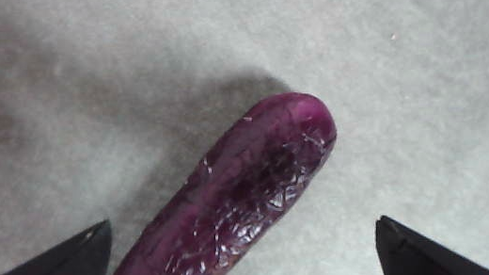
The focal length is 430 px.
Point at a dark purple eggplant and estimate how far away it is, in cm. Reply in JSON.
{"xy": [261, 164], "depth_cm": 16.7}
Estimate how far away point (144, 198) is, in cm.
19.6
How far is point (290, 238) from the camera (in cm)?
21.0
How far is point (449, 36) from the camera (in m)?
0.218
